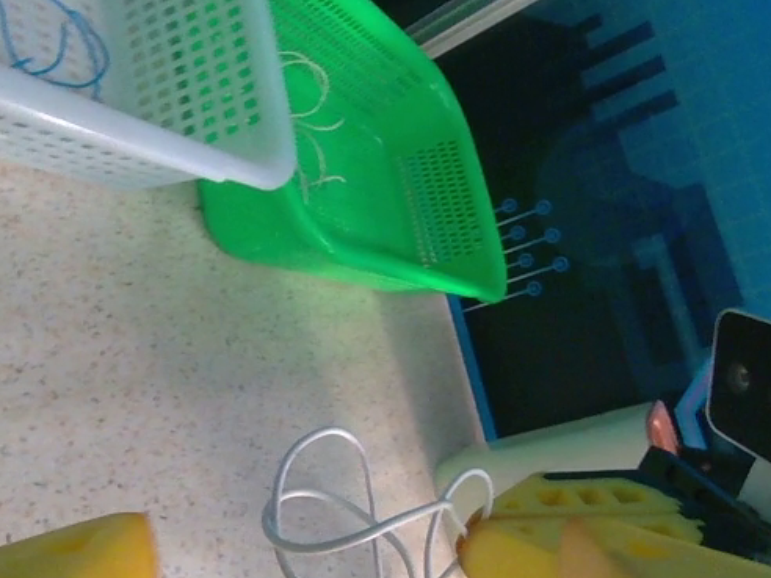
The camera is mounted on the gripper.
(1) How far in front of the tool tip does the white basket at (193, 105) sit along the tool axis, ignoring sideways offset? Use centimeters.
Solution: Roughly 31.4 cm.
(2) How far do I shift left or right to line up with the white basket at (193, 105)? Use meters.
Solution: Just about 0.097 m to the left.
